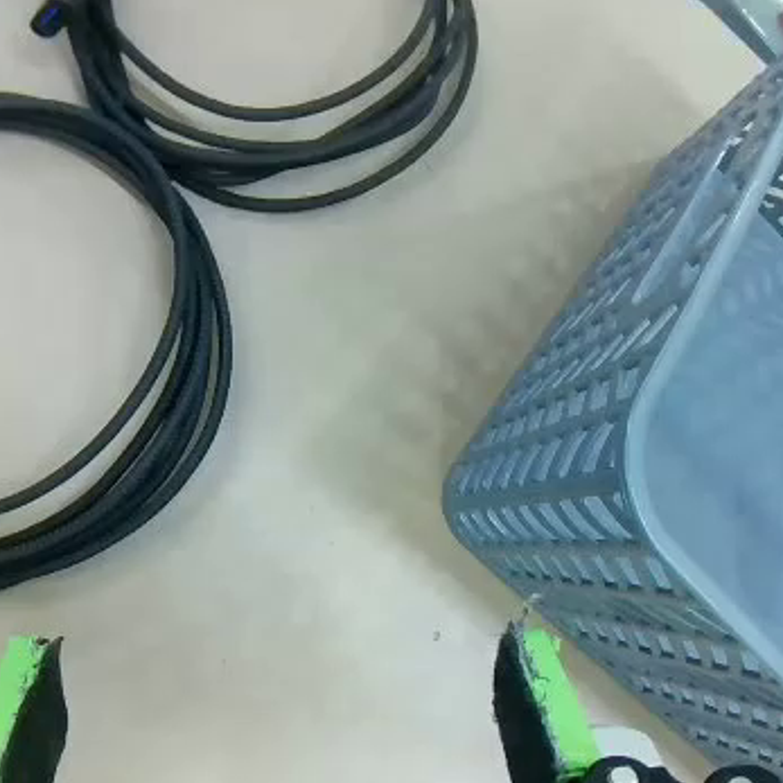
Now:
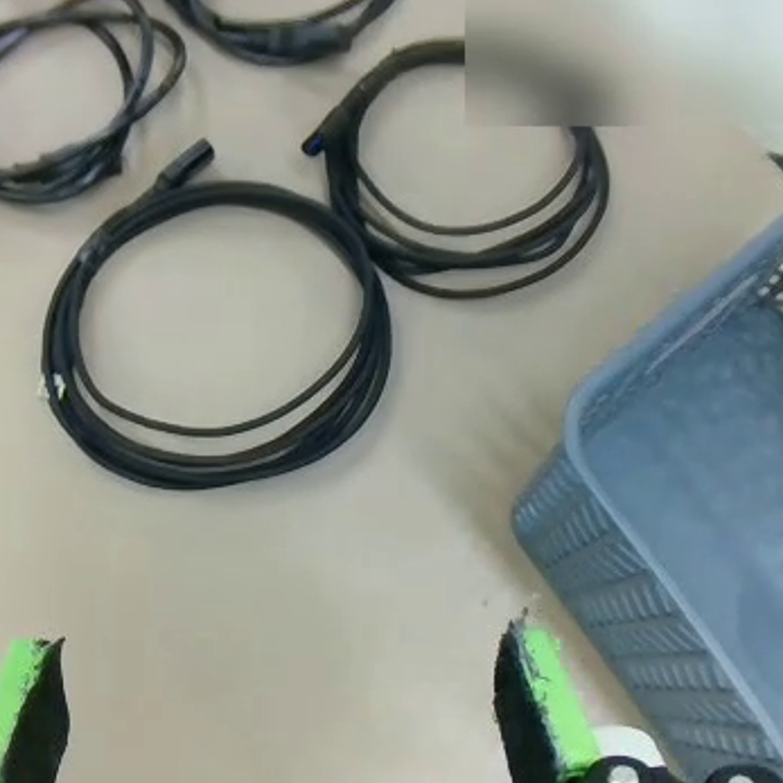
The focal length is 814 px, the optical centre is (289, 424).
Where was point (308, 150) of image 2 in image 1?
[41, 28]
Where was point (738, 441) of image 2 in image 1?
[701, 334]
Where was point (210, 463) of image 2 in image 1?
[9, 544]
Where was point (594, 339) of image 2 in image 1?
[501, 231]
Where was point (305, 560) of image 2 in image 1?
[181, 652]
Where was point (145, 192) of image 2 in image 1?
out of view
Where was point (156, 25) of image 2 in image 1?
out of view
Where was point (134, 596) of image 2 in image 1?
out of view
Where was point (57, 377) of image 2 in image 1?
out of view
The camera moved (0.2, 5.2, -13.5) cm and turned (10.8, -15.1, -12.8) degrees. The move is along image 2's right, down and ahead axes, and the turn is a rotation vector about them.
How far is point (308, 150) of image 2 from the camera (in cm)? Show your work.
Same point in image 1: (41, 28)
Lens distortion: too large to triangulate
Depth ≈ 39.9 cm
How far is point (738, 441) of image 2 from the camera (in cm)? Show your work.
Same point in image 1: (701, 334)
Lens distortion: too large to triangulate
Depth ≈ 37.2 cm
